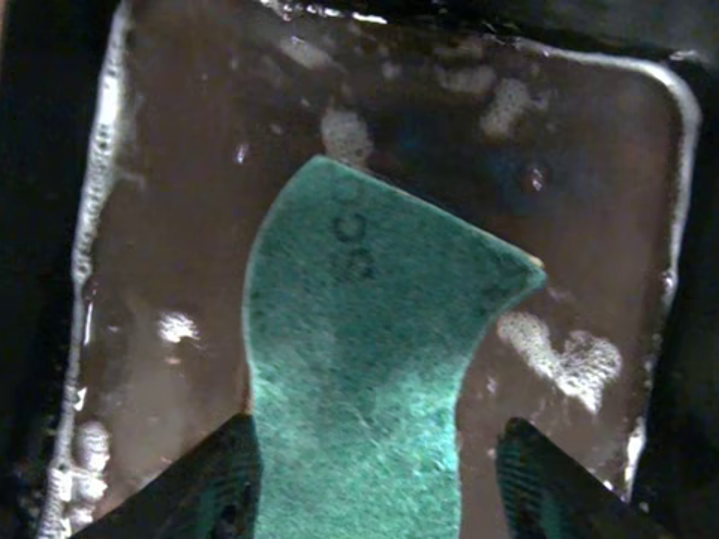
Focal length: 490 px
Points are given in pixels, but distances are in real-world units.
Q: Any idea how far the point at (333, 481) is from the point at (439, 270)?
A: They're about 70 mm apart.
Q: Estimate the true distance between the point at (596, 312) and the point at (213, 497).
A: roughly 122 mm
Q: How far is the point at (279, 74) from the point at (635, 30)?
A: I'd say 104 mm.
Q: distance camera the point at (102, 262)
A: That's 145 mm.
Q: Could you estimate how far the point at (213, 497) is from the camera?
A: The camera is 72 mm from the point at (213, 497).
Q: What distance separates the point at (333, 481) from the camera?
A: Looks like 143 mm.
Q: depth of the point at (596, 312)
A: It's about 147 mm away.
